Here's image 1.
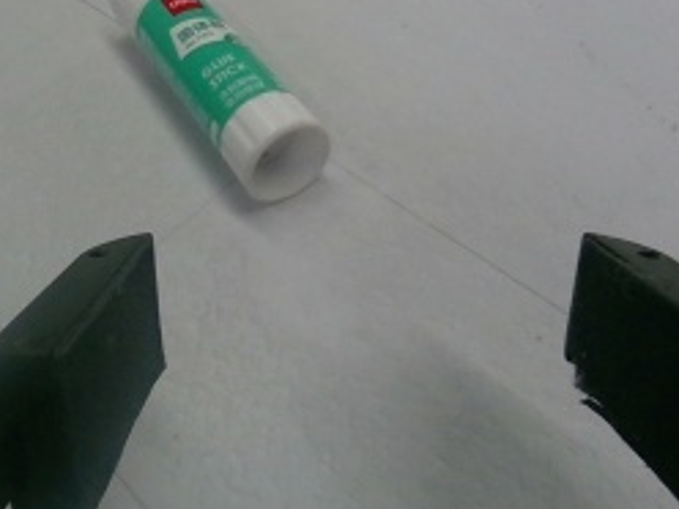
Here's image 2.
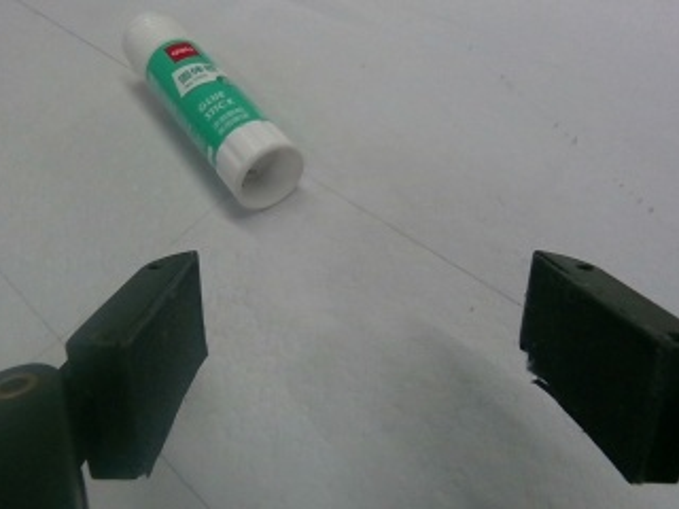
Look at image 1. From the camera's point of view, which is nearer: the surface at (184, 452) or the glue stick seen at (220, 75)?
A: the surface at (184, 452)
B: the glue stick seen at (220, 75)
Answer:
A
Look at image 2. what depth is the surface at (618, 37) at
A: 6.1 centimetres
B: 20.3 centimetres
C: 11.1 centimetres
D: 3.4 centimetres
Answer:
B
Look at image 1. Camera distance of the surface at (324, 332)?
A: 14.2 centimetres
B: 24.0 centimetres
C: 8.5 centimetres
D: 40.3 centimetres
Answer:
A
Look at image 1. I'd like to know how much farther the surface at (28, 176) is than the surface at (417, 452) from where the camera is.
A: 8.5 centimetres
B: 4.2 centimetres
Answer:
B
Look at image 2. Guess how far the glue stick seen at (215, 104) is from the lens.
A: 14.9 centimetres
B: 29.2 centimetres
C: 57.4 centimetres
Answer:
A
